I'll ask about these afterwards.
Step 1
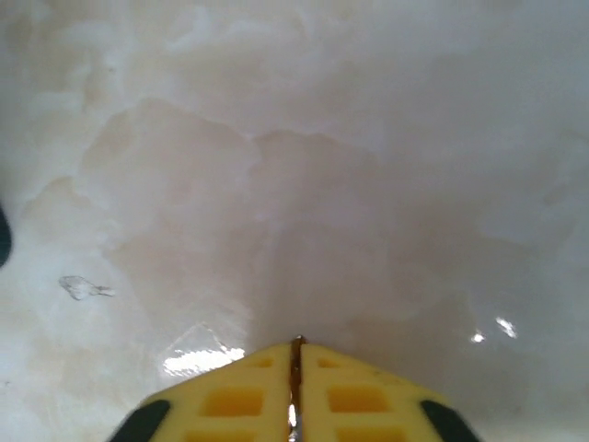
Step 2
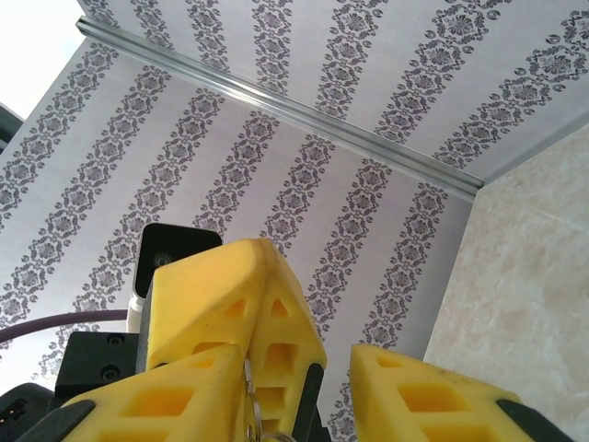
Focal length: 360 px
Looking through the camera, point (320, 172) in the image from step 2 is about 78.8 centimetres away.
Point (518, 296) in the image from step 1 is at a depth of 8.3 centimetres.
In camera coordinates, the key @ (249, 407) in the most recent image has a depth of 10.1 centimetres.
